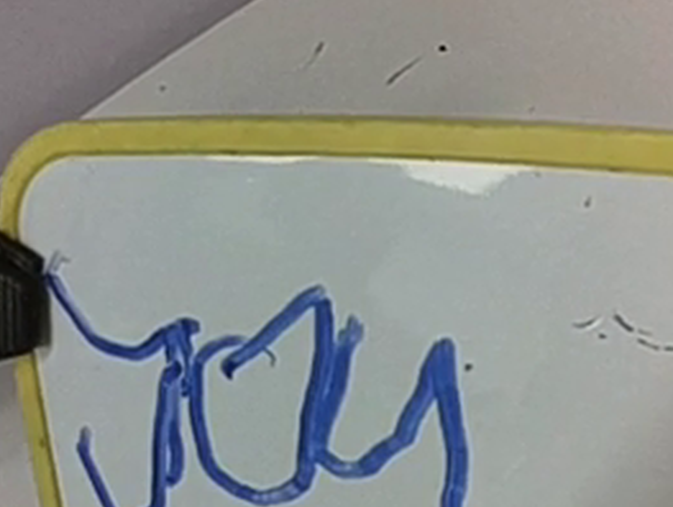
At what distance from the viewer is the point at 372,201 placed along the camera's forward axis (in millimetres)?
129

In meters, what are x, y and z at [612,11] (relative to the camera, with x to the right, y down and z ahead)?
(0.158, -0.143, 0.485)

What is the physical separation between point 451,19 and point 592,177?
42.1cm

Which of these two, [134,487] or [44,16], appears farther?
[44,16]

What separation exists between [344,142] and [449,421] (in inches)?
1.78

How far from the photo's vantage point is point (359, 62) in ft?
1.65

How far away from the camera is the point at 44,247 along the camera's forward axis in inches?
6.24

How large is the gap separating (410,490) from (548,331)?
0.04m

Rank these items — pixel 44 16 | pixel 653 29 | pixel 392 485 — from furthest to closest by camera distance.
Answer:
1. pixel 44 16
2. pixel 653 29
3. pixel 392 485

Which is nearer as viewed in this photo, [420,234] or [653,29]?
[420,234]

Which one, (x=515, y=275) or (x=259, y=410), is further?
(x=259, y=410)

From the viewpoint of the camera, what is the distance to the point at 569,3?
0.50m

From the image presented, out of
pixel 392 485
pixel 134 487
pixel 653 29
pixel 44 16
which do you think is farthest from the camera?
pixel 44 16

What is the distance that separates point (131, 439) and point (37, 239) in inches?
1.64

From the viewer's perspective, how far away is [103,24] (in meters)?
0.54

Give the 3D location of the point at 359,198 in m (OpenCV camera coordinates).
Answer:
(0.003, -0.008, 0.130)

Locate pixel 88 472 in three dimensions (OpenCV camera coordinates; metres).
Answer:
(-0.051, 0.043, 0.170)

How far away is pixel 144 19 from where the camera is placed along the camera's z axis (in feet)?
1.82

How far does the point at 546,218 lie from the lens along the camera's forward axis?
119 mm

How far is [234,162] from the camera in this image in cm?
13.7

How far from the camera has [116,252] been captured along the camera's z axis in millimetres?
152

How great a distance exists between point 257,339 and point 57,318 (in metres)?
0.04
